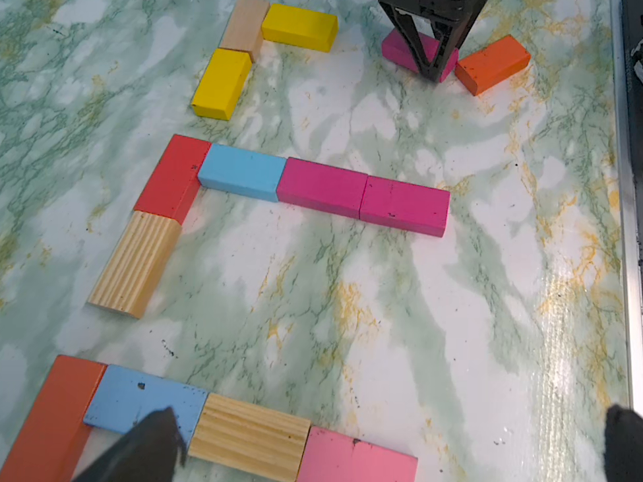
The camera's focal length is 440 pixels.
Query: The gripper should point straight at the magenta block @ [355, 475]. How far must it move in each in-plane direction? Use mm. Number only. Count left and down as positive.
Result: (14, 146)
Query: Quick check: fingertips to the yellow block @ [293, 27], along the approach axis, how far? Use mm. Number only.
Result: 341
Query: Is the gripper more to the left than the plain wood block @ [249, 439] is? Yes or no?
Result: No
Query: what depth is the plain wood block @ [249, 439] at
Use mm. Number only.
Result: 239
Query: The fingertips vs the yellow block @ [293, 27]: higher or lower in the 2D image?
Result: Lower
